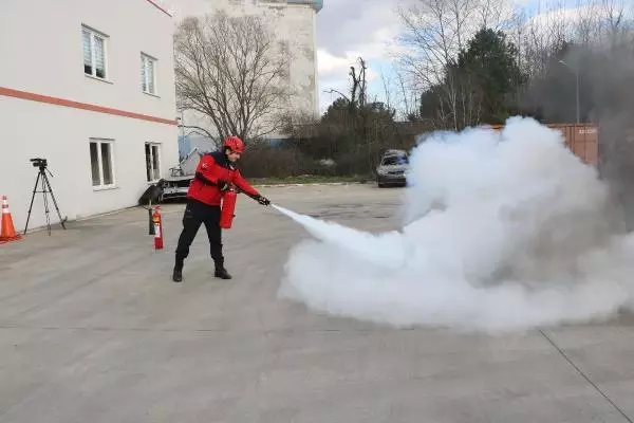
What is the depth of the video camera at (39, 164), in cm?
1181.6
